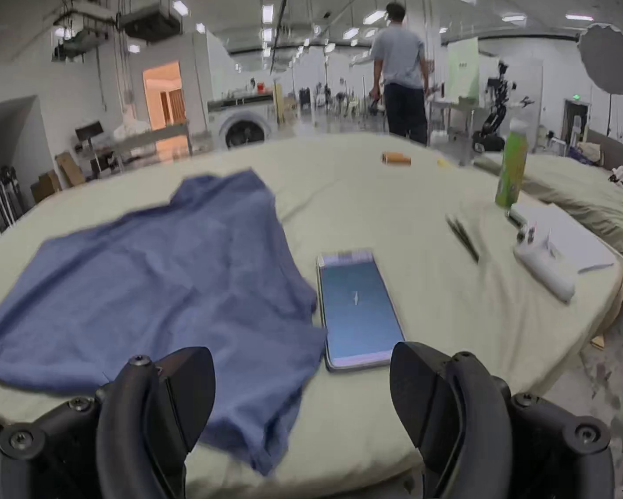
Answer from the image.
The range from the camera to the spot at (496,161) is 1.18 m.
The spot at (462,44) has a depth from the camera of 3.32 m.
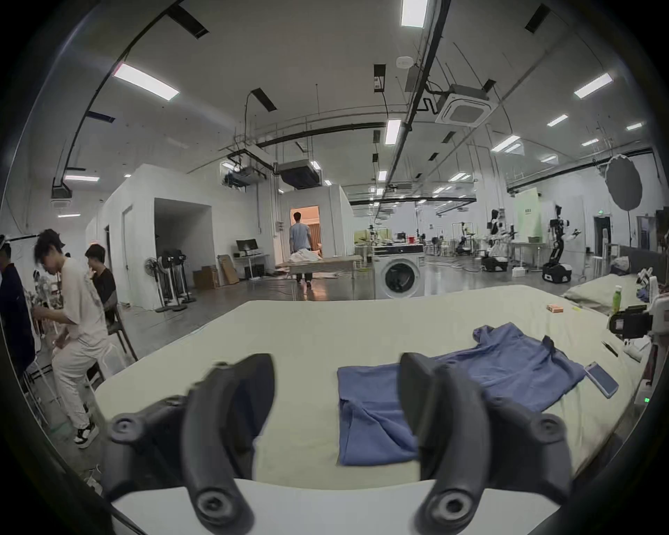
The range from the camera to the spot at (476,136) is 5.11 m.
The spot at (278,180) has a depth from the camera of 7.01 m.
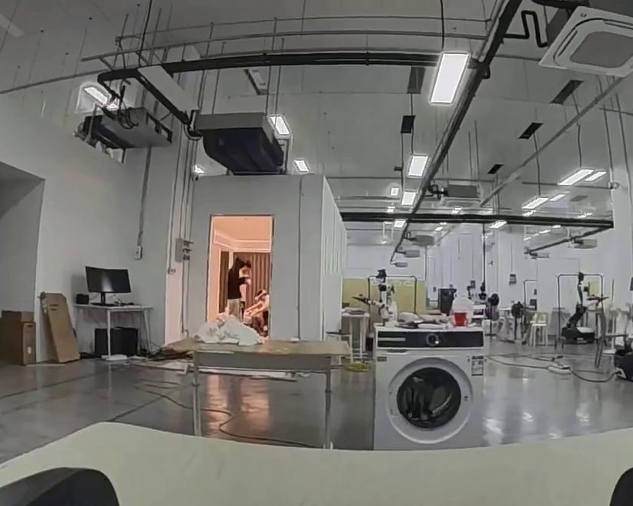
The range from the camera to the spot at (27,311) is 4.85 m.
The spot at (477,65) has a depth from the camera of 4.52 m.
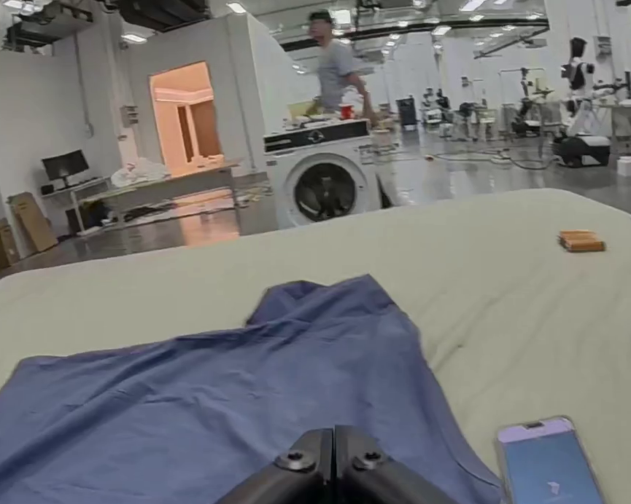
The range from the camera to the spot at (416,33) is 7.57 m.
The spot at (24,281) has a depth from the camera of 1.22 m.
